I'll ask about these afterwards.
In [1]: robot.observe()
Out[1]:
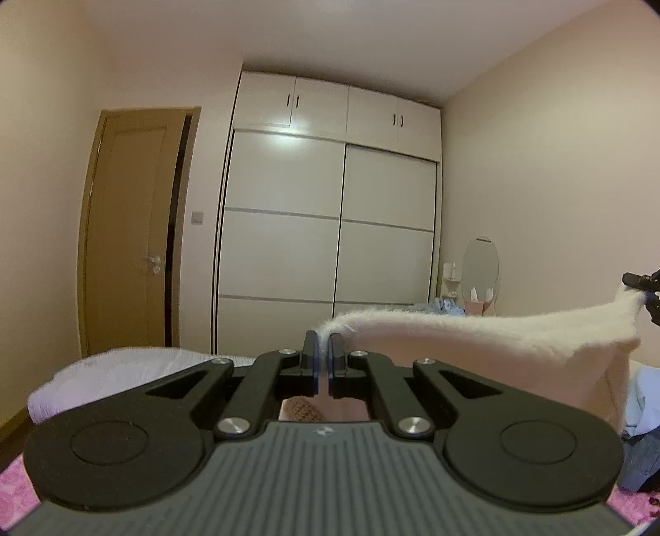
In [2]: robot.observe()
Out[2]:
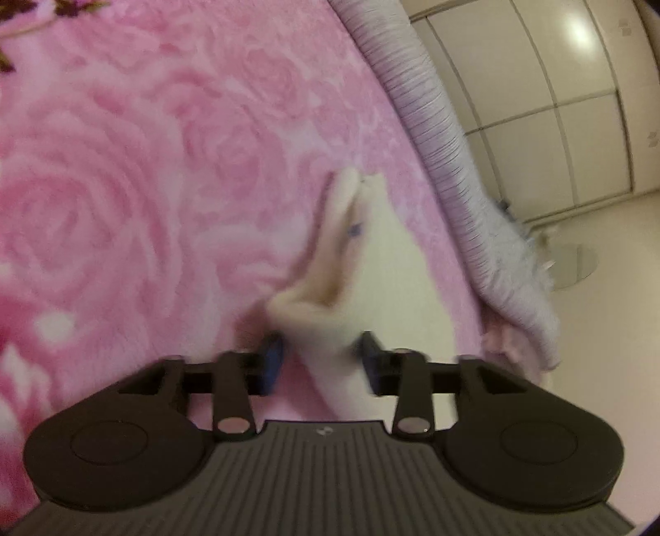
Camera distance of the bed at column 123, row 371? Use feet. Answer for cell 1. The camera sees the bed at column 123, row 371 at a depth of 3 feet.
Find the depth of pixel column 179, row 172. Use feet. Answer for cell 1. The picture puts pixel column 179, row 172 at a depth of 7 feet.
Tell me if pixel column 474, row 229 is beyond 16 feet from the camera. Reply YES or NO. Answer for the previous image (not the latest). NO
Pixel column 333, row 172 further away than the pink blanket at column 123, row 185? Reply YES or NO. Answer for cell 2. YES
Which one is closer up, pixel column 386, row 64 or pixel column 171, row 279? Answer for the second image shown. Looking at pixel column 386, row 64 and pixel column 171, row 279, what sits nearer the lens is pixel column 171, row 279.
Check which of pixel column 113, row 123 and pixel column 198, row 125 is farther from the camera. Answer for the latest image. Measured from the camera, the farther of pixel column 113, row 123 and pixel column 198, row 125 is pixel column 198, row 125.
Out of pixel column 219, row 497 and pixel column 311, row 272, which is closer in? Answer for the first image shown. Between pixel column 219, row 497 and pixel column 311, row 272, the one that comes first in depth is pixel column 219, row 497.
